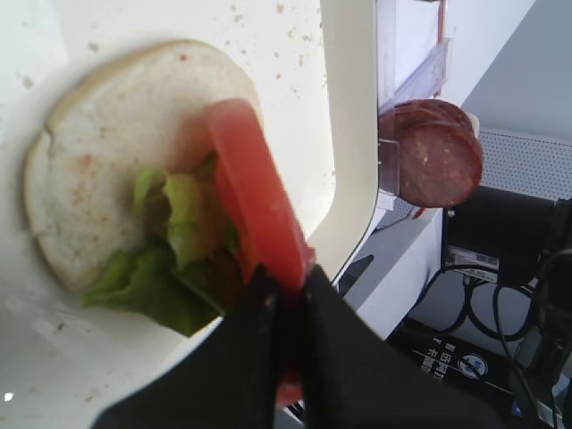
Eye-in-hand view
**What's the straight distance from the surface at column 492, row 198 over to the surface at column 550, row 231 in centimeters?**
About 5.7cm.

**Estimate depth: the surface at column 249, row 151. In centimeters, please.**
About 10.2cm.

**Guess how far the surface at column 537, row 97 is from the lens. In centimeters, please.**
About 148.2cm.

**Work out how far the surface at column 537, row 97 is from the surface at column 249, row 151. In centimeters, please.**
About 164.9cm.

